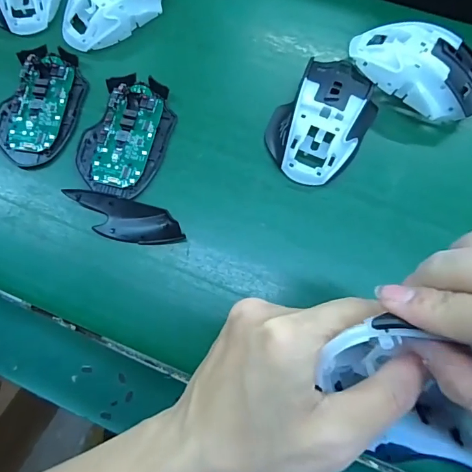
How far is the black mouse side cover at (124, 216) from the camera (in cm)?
32.0
